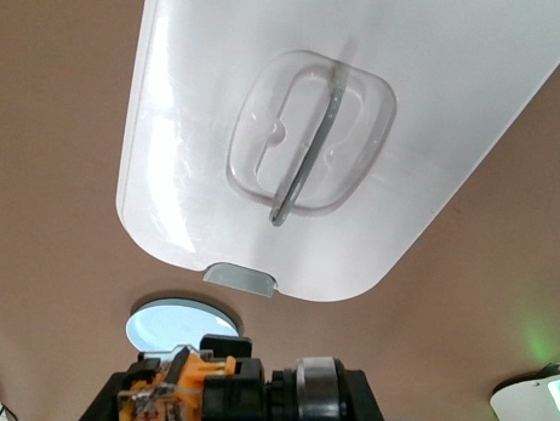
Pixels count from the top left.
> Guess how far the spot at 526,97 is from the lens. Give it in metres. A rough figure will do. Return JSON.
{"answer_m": 0.29}
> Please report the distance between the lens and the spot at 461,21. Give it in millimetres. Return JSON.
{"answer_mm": 257}
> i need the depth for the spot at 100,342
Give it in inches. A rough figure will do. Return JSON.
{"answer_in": 32}
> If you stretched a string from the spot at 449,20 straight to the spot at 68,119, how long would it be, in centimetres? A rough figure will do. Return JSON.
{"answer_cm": 40}
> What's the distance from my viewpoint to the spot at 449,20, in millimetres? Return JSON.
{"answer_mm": 256}
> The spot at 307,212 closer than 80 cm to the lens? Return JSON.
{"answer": true}
